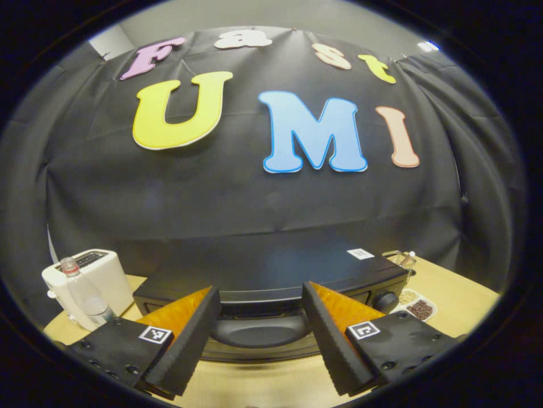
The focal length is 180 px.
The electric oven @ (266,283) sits 7 in from the camera.
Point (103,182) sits 16 in from the camera.
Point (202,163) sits 18 in from the camera.
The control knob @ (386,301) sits 7 in from the camera.
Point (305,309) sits 5 in from the camera.
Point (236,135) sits 19 in from the camera.
